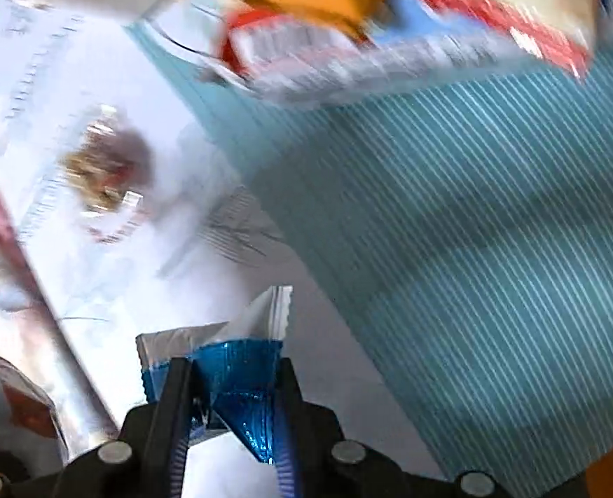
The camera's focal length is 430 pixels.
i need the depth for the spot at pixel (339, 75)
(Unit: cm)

15.2 centimeters from the camera.

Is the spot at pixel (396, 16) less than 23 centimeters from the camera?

Yes.

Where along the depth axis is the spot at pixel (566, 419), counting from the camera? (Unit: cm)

Looks like 18.6 centimeters.

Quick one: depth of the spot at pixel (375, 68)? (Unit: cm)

Depth: 14.8 centimeters.

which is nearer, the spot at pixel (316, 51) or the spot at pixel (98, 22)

I'd say the spot at pixel (316, 51).

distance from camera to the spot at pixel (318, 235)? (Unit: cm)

Approximately 22.9 centimeters.

